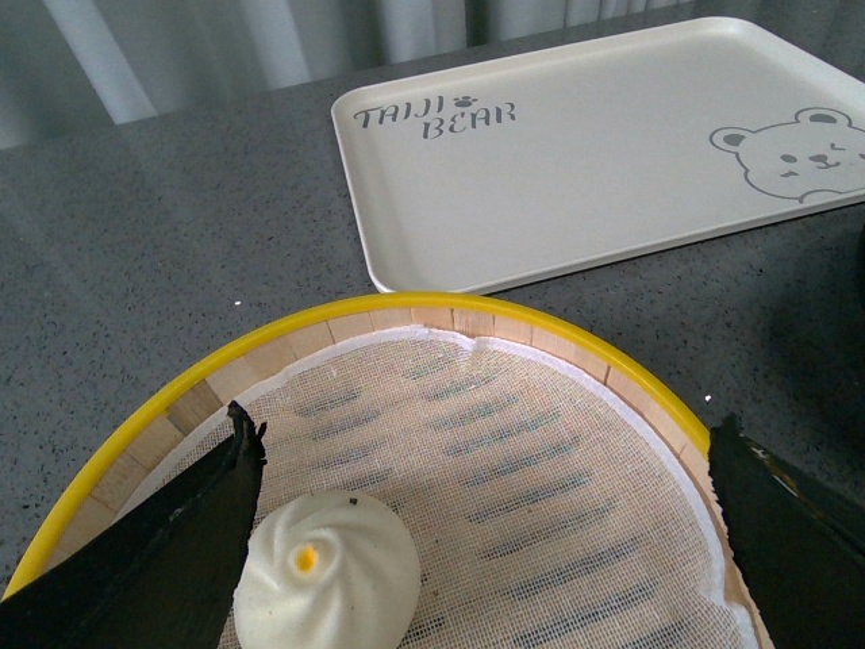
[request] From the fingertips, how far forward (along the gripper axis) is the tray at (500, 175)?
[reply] About 31.6cm.
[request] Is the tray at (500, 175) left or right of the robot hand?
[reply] Right.
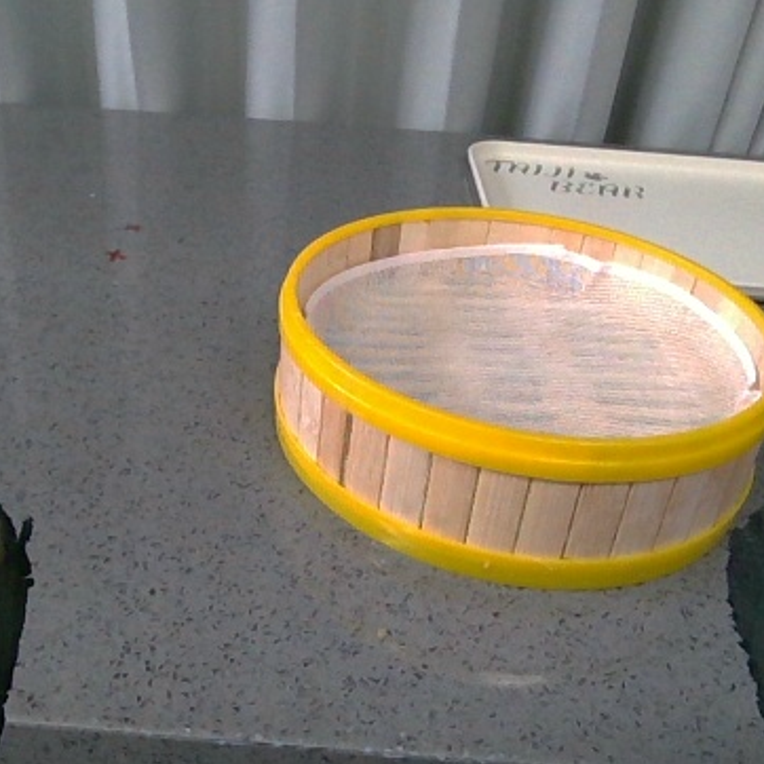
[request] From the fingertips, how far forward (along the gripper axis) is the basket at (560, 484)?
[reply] About 15.6cm.
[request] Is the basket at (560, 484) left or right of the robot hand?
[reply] Right.
